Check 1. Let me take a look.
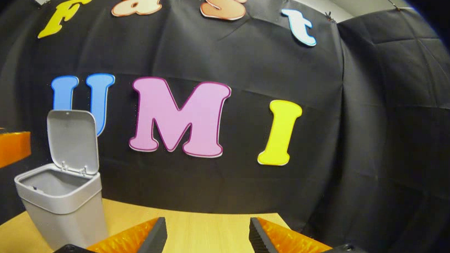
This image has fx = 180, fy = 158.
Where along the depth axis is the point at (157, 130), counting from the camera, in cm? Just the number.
64.7
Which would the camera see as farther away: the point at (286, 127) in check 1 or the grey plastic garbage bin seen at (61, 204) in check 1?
point at (286, 127) in check 1
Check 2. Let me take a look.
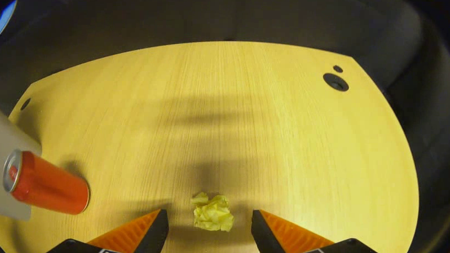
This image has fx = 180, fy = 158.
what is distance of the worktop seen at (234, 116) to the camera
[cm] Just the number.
24.5
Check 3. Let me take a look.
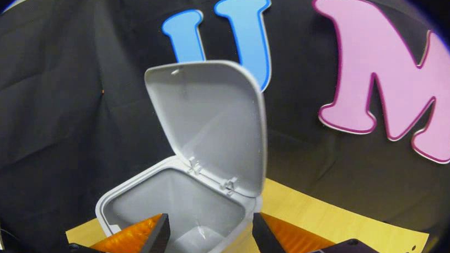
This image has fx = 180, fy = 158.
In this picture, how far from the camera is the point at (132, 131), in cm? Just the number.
83.7
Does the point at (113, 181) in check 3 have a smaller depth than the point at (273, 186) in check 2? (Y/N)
N
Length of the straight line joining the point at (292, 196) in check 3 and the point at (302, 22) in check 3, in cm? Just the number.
52.1
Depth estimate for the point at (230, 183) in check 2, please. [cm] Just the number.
18.8
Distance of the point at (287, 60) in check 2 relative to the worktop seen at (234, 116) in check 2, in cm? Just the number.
21.4
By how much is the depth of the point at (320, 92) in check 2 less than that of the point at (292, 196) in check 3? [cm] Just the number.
20.1
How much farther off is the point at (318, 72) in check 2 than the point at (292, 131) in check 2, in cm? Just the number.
9.2
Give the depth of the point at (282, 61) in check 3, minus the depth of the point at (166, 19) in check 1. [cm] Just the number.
-29.7
